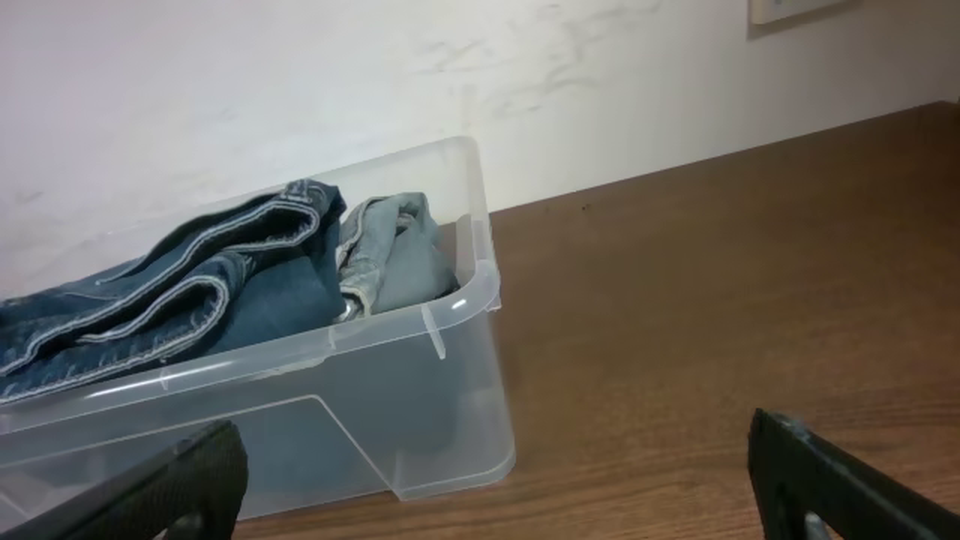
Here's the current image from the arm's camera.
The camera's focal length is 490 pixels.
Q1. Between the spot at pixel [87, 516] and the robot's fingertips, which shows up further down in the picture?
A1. The spot at pixel [87, 516] is further down in the picture.

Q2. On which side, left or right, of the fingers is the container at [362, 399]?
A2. Easy: left.

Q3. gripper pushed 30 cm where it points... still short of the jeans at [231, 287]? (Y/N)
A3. N

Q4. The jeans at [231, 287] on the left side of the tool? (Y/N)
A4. Y

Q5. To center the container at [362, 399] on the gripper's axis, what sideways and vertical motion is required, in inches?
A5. Go 2.3 in to the left and 3.5 in down.

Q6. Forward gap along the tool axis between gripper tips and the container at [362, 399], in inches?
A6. 4.8 in ahead.

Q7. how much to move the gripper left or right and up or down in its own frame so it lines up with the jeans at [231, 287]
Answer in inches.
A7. The in-plane displacement from the gripper axis to the jeans at [231, 287] amounts to 4.8 in to the left and 1.4 in down.

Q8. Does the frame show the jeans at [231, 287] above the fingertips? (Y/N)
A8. Y.

